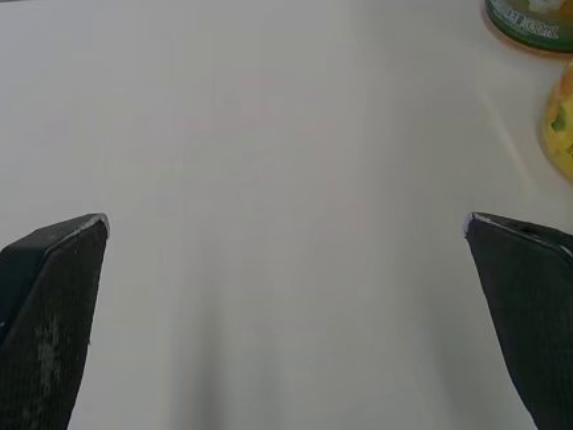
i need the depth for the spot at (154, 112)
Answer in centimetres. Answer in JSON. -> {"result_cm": 23.1}
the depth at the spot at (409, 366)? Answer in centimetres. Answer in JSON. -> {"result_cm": 17.0}
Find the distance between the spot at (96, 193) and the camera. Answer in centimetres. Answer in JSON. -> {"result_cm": 20.7}
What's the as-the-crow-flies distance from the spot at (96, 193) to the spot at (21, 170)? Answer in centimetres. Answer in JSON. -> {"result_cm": 3.8}
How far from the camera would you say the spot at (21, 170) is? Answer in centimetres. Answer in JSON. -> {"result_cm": 21.4}
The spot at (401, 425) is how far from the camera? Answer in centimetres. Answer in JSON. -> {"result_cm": 16.0}
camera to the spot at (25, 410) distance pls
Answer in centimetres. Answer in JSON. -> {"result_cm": 6.4}
